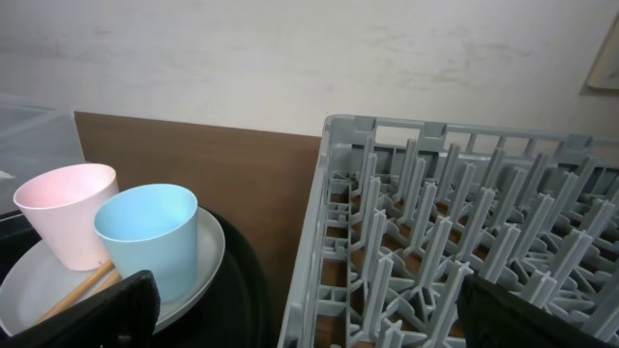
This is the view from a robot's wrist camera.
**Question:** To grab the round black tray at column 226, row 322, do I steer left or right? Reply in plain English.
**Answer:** Aligning the TCP with the round black tray at column 226, row 322 requires a shift to the left.

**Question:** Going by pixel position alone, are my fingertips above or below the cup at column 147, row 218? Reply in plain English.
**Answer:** In the picture, the fingertips are below the cup at column 147, row 218.

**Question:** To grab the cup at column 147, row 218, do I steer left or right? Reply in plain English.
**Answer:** Aligning the TCP with the cup at column 147, row 218 requires a shift to the left.

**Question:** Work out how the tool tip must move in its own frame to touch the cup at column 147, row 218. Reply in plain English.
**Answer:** In the tool frame, the offset from the fingertips to the cup at column 147, row 218 is 146 mm left, 85 mm down and 169 mm forward.

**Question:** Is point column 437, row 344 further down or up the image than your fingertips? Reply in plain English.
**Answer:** Point column 437, row 344 is further down in the image.

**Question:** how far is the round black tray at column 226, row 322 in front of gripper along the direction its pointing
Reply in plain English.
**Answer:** The round black tray at column 226, row 322 lies ahead of the gripper tips, along the gripper axis, by 115 mm.

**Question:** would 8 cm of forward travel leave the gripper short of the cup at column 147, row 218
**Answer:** yes

